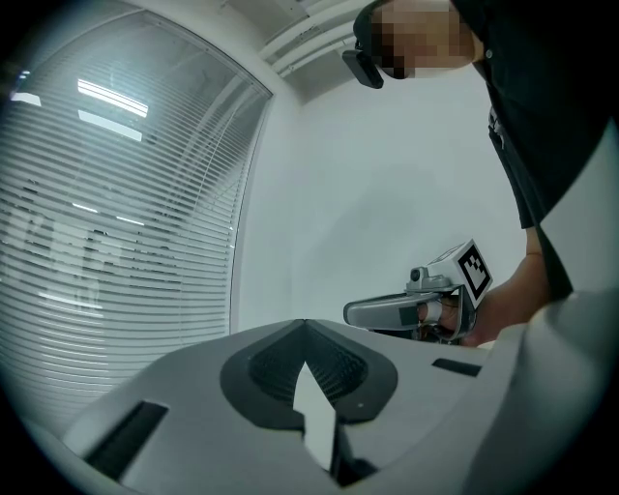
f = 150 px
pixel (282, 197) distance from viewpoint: 739 mm
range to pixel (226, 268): 485 mm
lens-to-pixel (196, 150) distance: 401 mm
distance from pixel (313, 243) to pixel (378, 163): 483 mm
